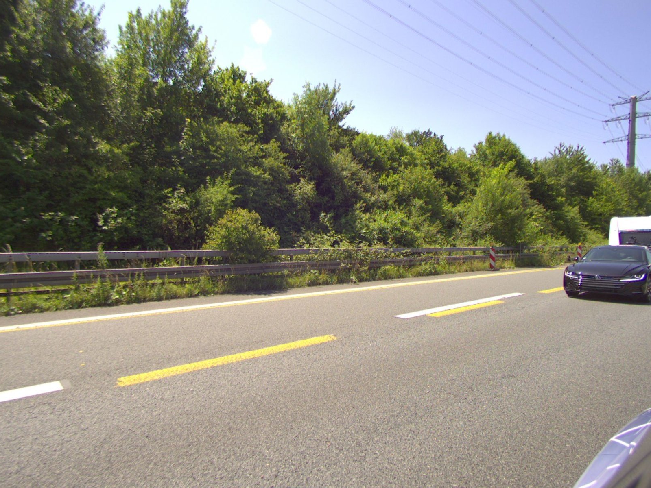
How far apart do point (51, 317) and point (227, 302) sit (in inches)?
141

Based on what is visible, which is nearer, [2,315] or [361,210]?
[2,315]

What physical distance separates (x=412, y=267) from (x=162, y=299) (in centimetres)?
1135

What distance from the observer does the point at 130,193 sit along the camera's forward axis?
14.4 meters

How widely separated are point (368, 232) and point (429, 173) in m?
11.1

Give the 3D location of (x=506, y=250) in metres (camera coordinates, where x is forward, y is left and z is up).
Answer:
(28.29, -12.24, -0.40)

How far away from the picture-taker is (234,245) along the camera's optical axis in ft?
38.4

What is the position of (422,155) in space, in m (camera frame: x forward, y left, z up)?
(29.71, -7.02, 6.14)

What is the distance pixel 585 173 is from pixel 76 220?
2547 inches

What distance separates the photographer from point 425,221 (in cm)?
2270

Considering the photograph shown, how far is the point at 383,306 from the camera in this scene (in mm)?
9185

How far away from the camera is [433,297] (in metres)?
10.8

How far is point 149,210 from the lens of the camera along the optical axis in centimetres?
1369

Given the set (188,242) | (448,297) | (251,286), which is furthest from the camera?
(188,242)

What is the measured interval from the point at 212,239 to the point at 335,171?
9.67 meters

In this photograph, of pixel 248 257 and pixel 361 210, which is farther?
pixel 361 210

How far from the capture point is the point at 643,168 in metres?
79.9

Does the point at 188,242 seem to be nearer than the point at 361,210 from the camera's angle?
Yes

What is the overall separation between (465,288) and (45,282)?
11403mm

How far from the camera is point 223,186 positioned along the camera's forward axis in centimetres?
1474

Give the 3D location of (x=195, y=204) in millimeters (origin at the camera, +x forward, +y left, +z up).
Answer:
(15199, 4975, 1463)

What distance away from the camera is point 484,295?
11420 mm

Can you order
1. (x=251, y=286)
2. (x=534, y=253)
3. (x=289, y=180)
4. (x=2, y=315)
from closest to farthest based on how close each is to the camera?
(x=2, y=315) < (x=251, y=286) < (x=289, y=180) < (x=534, y=253)
